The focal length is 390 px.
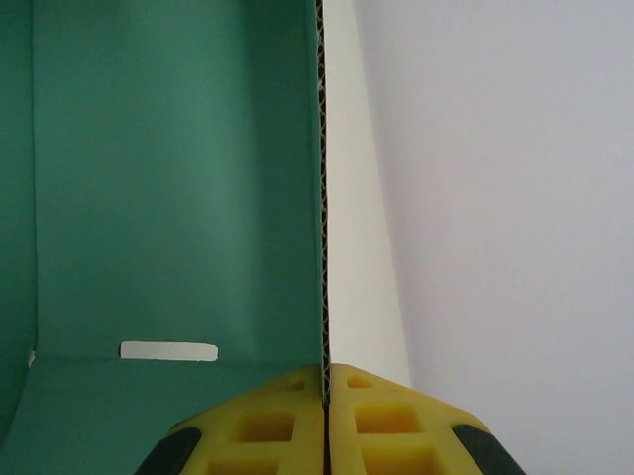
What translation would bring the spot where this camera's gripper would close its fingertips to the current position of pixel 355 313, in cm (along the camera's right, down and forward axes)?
(3.7, 4.5, 31.3)

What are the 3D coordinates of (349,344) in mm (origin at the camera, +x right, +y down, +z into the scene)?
(30, 109, 388)

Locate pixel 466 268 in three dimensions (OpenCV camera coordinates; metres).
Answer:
(0.181, 0.039, 0.475)

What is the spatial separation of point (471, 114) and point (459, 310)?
0.780 feet

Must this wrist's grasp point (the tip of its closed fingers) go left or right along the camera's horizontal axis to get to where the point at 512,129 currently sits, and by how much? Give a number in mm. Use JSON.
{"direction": "right", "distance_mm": 211}

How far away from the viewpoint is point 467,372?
19.51 inches

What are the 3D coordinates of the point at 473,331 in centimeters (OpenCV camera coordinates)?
(19.3, 11.8, 48.3)

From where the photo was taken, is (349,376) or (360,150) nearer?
(349,376)

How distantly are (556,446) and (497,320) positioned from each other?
171mm

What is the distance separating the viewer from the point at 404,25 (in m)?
0.45

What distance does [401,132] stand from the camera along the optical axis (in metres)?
0.48

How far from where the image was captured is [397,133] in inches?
19.01

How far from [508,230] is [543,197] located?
0.05 meters

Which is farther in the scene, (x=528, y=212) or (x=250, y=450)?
(x=528, y=212)

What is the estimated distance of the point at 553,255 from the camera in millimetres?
424

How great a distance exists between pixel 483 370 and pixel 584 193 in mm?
241

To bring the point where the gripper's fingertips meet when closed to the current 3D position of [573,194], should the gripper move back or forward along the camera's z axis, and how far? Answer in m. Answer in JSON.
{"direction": "forward", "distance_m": 0.312}

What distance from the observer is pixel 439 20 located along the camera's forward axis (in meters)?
0.43

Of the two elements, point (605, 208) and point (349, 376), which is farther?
point (605, 208)

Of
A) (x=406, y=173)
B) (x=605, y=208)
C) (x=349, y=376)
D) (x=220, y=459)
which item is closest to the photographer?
(x=220, y=459)

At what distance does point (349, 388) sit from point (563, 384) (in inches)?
19.02

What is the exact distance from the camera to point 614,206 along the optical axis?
0.39 metres

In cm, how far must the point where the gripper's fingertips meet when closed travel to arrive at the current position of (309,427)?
3.0

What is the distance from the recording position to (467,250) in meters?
0.47

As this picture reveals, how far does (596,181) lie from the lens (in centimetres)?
39.4

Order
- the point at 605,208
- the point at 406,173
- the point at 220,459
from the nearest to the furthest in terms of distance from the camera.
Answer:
1. the point at 220,459
2. the point at 605,208
3. the point at 406,173

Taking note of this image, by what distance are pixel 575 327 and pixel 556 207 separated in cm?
13.7
